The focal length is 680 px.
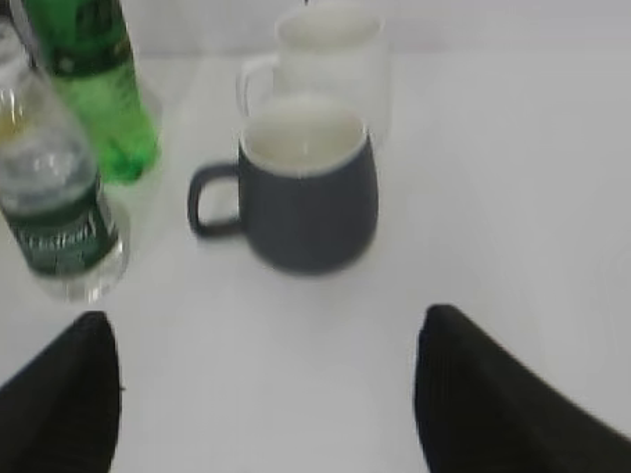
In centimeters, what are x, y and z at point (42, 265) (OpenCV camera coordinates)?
(-16.0, 1.7, 39.2)

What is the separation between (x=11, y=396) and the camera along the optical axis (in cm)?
8.8

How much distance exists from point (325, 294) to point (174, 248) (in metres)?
0.108

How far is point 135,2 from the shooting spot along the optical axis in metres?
0.606

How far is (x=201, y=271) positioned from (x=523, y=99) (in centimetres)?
28.8

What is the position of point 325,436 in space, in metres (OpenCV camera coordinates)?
(0.005, 0.100, 0.345)

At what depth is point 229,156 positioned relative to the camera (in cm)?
51.3

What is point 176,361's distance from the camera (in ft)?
1.248

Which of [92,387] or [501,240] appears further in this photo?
[501,240]

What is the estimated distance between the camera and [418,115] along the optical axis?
1.756 feet

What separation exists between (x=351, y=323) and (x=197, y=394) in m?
0.095

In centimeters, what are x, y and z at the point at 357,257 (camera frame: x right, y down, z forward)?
(2.6, 1.3, 42.8)

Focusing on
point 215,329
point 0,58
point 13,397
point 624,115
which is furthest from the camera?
point 624,115

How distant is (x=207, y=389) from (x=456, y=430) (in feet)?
0.922

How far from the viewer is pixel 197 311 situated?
405 millimetres

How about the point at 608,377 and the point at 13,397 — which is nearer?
the point at 13,397

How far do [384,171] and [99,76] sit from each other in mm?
206

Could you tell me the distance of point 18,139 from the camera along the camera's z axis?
13.54 inches

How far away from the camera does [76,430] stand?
0.095m

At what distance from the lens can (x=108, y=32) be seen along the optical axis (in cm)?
43.0

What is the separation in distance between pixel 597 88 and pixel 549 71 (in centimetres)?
4.0

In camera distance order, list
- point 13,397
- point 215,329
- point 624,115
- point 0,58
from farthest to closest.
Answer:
point 624,115
point 215,329
point 0,58
point 13,397

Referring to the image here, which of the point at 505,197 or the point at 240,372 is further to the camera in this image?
the point at 505,197
